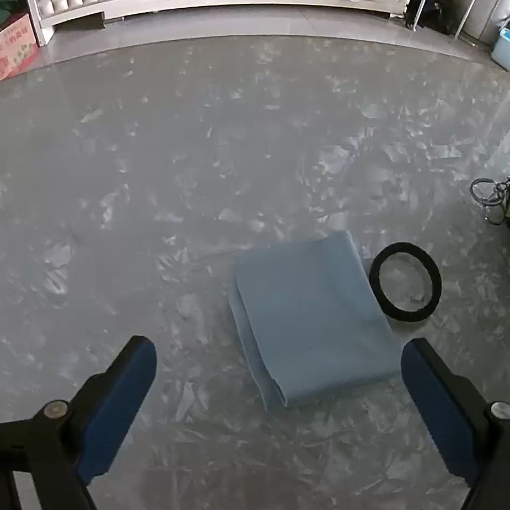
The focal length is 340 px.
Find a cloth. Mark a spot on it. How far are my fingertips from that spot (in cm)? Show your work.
Where the fingertips would meet: pixel (274, 333), depth ≈ 13.1 cm
Cloth: pixel (315, 334), depth ≈ 15.5 cm
Forward = object depth - fingertip depth = 15.5 - 13.1 = 2.4 cm
Right of the fingertips ≈ 1.9 cm
Down from the fingertips ≈ 0.7 cm
Distance = √(forward² + right² + down²) = √(2.4² + 1.9² + 0.7²) = 3.1 cm
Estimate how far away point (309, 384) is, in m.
0.14
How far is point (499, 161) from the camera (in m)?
0.24
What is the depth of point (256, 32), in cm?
103.2
